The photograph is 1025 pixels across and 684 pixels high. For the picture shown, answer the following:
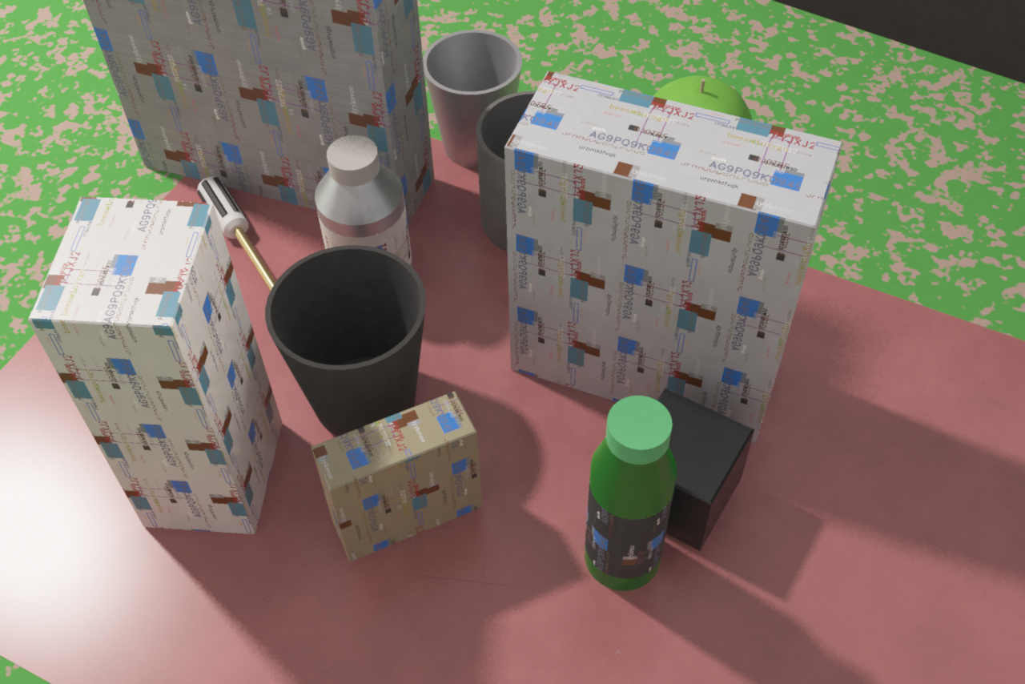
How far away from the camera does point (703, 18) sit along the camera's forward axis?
0.931m

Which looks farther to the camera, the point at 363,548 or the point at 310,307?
the point at 310,307

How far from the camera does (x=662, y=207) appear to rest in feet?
1.843

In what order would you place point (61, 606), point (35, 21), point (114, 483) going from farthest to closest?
1. point (35, 21)
2. point (114, 483)
3. point (61, 606)

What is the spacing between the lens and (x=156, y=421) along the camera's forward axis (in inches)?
22.22

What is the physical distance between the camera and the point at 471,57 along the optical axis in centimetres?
81.5

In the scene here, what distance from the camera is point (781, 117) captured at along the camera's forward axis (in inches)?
33.76

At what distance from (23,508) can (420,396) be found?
0.238 meters

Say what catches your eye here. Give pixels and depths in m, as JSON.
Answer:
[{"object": "box", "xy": [162, 360], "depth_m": 0.522}, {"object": "bottle", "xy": [630, 495], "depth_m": 0.550}]

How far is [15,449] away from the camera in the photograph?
0.690m

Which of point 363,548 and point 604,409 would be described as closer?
point 363,548

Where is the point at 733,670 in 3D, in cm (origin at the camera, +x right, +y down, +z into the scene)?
(11.5, 17.1, 60.0)

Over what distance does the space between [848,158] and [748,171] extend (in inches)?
11.99

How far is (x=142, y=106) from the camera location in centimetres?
78.3

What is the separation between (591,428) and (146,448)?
0.257m

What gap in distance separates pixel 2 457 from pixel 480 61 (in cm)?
40.9

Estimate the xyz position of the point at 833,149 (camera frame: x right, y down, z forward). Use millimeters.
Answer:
(157, -94, 566)

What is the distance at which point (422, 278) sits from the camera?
30.19 inches
